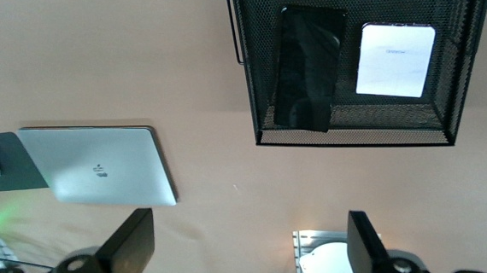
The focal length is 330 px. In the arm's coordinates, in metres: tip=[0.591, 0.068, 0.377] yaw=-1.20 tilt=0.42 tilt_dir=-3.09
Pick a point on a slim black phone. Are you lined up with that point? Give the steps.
Slim black phone: pixel (312, 31)
Going straight down, the gripper lands at: (292, 46)
Gap right in the picture: about 0.021 m
Gap up in the picture: about 0.019 m
Picture right, in the arm's axes = (cos(yaw), sin(yaw)) = (cos(-1.20), sin(-1.20)) = (0.362, -0.932)
Picture up, in the arm's axes = (-sin(yaw), cos(yaw)) = (0.932, 0.362)
Move = gap right * picture right + gap up * picture up = 0.021 * (0.362, -0.932) + 0.019 * (0.932, 0.362) = (0.025, -0.013) m
New position = tip + move = (0.591, 0.068) + (0.025, -0.013) = (0.616, 0.055) m
Distance to move = sqrt(0.025^2 + (-0.013)^2) = 0.028 m
Lined up (within 0.02 m)? 0.028 >= 0.02, so no
